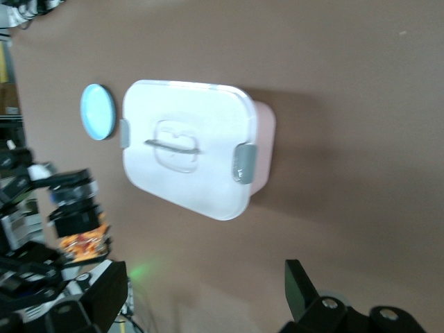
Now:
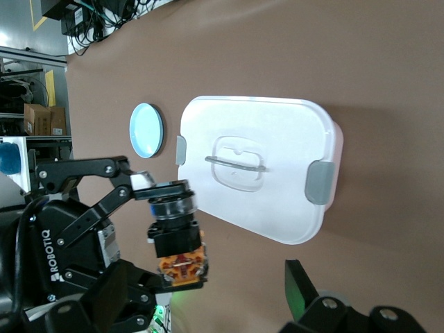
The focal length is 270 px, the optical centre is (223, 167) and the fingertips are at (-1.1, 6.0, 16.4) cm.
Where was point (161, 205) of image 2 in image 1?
[61, 192]
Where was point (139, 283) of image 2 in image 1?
[46, 261]
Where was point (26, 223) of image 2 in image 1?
out of view
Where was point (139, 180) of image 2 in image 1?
[37, 170]
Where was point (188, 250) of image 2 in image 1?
[85, 230]
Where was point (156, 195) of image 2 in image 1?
[55, 183]
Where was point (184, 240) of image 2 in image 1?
[81, 222]
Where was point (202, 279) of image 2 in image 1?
[103, 254]
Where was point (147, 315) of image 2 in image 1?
[57, 287]
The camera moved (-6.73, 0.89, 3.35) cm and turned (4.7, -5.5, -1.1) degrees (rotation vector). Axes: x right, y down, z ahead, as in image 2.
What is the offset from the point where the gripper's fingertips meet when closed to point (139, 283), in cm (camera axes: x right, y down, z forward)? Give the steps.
In image 1: (46, 261)
Lens distortion: small
With the camera's turn undone = (46, 261) rotated by (-4.7, 5.5, 1.1) degrees = (74, 277)
Disparity in x = 74 - 139 = -65 px
Pixels from centre = 74 - 223 = -149 px
Depth = (focal length * move right - pixels from centre * move ahead) / disparity = (270 * (-6.73) - (-149) * 3.35) / (-65) = (-1817.1 - (-499.15)) / (-65) = -1317.95 / (-65) = 20.3 cm
Right of the camera = (x - centre x) * depth / focal length = (139 - 223) * 20.3 / 270 = -6.3 cm
Down from the camera = (y - centre y) * depth / focal length = (283 - 167) * 20.3 / 270 = 8.7 cm
Offset = (right, down, depth) - fingertips = (-6.3, 8.7, 20.3) - (-1.1, 6.0, 16.4) = (-5.2, 2.7, 3.9) cm
Would closing now pinch that exact spot? no
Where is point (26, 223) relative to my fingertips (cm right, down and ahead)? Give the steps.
In image 1: out of view, so can't triangulate
Depth ~ 19.1 cm
Right of the camera ~ -14.2 cm
Down from the camera ~ 4.0 cm
Offset = (right, down, depth) - fingertips = (-14.2, 4.0, 19.1) - (-1.1, 6.0, 16.4) = (-13.1, -2.0, 2.7) cm
Would closing now pinch that exact spot? no
